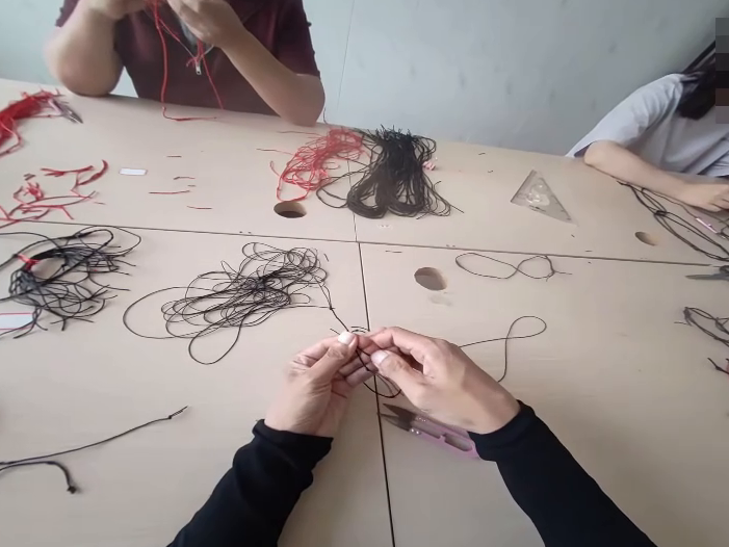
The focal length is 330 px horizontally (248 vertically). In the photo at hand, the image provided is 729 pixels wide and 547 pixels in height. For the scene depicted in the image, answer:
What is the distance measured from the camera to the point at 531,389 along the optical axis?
1.184 feet

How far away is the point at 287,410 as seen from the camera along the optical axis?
248mm

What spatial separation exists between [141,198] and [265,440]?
0.47 meters

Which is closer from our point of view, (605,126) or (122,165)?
(122,165)

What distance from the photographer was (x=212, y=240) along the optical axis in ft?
1.47

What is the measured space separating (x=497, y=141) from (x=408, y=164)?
1.58m

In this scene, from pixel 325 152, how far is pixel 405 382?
623 millimetres

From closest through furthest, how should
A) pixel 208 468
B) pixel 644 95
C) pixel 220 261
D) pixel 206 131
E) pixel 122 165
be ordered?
pixel 208 468, pixel 220 261, pixel 122 165, pixel 206 131, pixel 644 95

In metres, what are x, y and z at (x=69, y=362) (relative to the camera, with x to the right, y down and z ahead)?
(-0.273, 0.111, 0.303)

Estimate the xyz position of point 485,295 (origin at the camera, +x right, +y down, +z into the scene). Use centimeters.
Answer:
(17.2, 4.2, 46.0)

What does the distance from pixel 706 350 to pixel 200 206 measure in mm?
788

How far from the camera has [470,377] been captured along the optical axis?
0.768 feet

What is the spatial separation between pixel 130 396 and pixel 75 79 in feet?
2.46

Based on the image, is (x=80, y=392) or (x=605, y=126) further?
(x=605, y=126)

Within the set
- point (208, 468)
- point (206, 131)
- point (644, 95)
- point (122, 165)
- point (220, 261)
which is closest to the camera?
point (208, 468)

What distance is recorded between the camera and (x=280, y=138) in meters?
0.69

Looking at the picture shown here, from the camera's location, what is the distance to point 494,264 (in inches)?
20.28

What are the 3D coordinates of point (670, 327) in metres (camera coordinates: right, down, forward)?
(0.460, 0.109, 0.482)

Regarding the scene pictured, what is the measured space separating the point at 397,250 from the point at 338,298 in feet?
0.48

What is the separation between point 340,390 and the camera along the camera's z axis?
0.30 m

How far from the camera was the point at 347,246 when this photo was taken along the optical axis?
0.49 meters

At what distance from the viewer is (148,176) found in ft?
1.75
